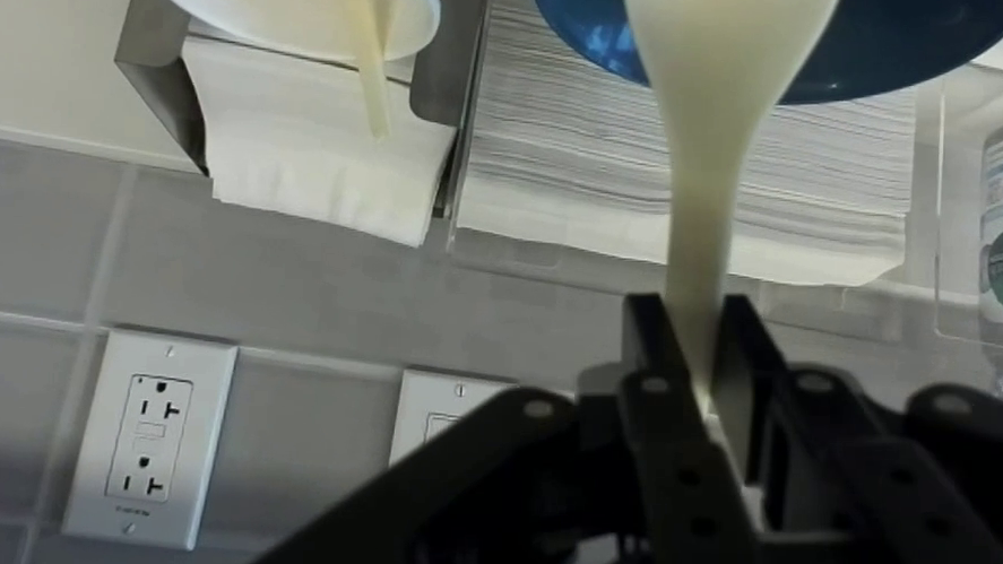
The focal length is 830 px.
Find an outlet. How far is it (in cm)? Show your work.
Pixel: (158, 401)
Opposite edges: (128, 540), (172, 337)
Apparent size = √((172 - 128)² + (540 - 337)²) = 208 px
True size ≈ 11.0 cm
Distance = focal length × true size / apparent size = 830 × 11.0 / 208 = 43.9 cm
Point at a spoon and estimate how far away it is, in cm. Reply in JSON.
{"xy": [732, 3], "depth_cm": 16.0}
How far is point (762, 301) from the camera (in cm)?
53.7
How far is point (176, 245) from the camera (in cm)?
48.0
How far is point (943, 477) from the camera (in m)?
0.097
